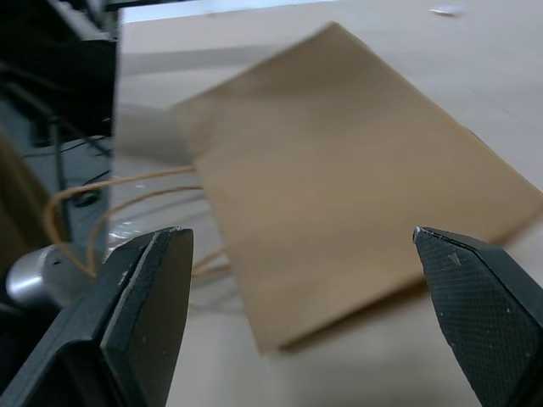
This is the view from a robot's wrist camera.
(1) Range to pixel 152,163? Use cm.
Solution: 27.4 cm from the camera.
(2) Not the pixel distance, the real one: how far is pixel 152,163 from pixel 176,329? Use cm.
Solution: roughly 21.7 cm
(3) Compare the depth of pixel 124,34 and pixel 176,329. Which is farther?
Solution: Pixel 124,34 lies farther out.
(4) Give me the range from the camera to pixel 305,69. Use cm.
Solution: I'd estimate 23.4 cm.
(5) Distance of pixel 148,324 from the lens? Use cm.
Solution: 6.2 cm.
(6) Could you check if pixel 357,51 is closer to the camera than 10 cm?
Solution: no
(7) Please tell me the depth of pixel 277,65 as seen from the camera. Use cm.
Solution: 24.4 cm, roughly.
